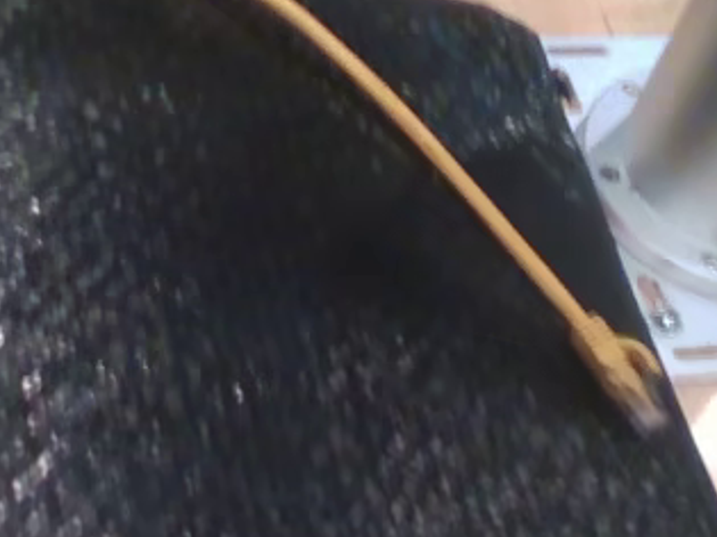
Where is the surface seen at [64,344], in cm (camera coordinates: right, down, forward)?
(-8.7, 2.2, 40.4)

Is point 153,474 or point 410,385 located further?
point 410,385

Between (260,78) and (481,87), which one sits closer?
(260,78)

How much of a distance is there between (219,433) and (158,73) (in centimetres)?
14.7

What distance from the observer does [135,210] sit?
44.4cm

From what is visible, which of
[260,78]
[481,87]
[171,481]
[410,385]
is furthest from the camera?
[481,87]

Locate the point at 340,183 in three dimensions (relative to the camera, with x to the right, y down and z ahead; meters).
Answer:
(-0.006, -0.029, 0.476)

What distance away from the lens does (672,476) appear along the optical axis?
1.401 feet

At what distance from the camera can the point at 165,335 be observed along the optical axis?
416 millimetres

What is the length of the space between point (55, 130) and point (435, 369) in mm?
148

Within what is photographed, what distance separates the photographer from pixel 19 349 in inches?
15.69

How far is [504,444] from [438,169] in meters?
0.114

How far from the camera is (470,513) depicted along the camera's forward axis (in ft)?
1.308

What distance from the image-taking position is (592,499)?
41.4 centimetres

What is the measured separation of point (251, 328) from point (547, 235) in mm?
123

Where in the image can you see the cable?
(417, 121)

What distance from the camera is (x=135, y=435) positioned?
0.390 metres

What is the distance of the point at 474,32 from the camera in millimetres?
559
